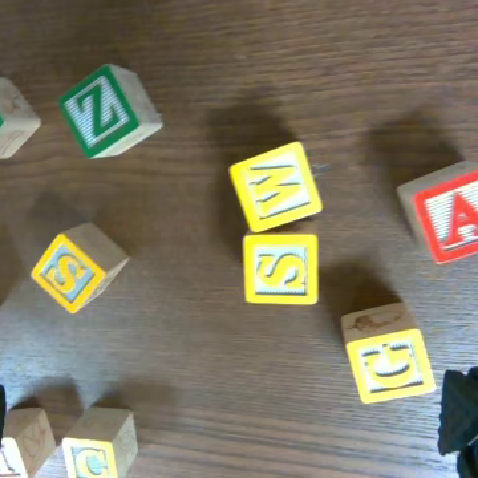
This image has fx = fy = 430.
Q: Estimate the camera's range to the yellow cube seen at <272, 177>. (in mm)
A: 175 mm
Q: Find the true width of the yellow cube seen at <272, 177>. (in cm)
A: 3 cm
